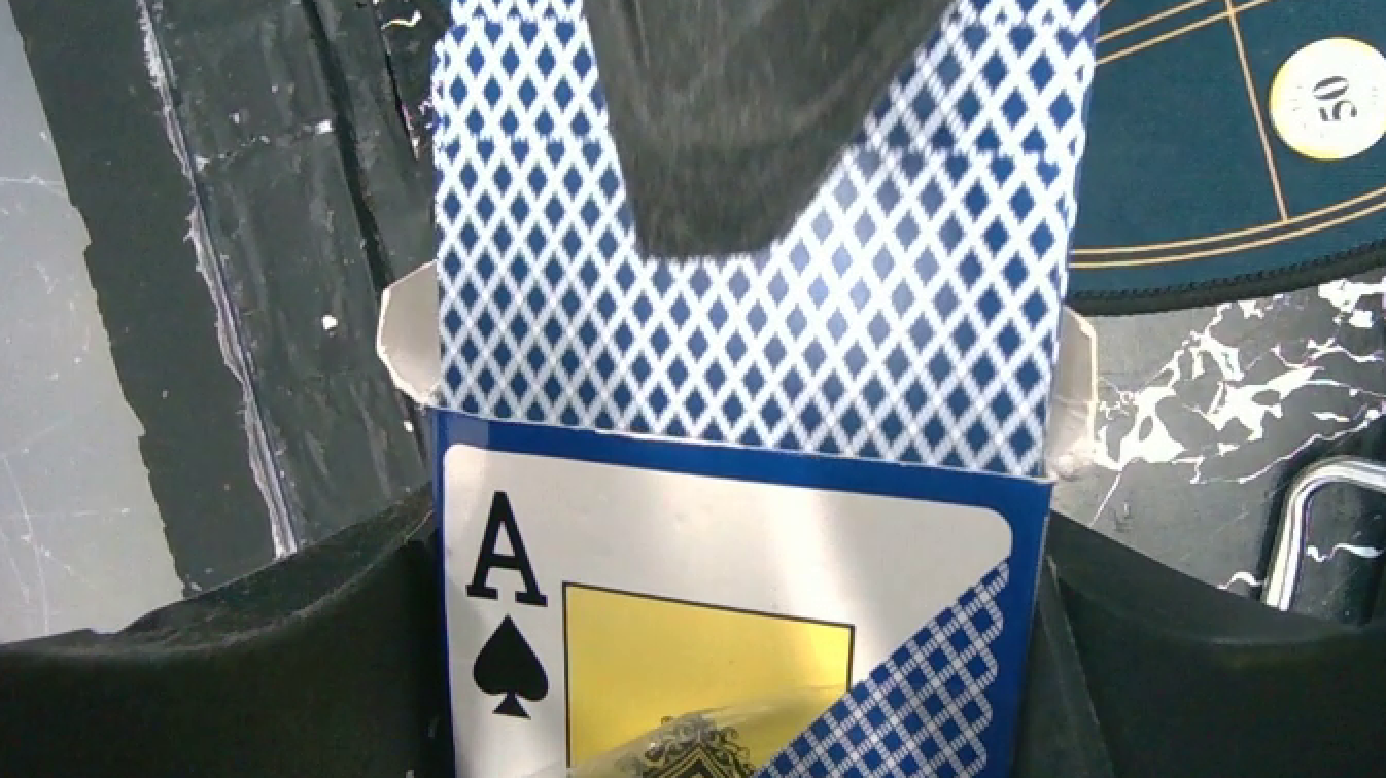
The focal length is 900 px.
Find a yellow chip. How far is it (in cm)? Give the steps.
Location: (1331, 95)
Opposite edges: (1333, 38), (1333, 159)
Apparent size = 159 - 38 = 121 px
True size ≈ 4.1 cm
Distance = focal length * true size / apparent size = 900 * 4.1 / 121 = 30.5 cm
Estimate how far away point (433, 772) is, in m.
0.096
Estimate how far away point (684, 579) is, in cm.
8.7
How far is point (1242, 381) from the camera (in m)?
0.316
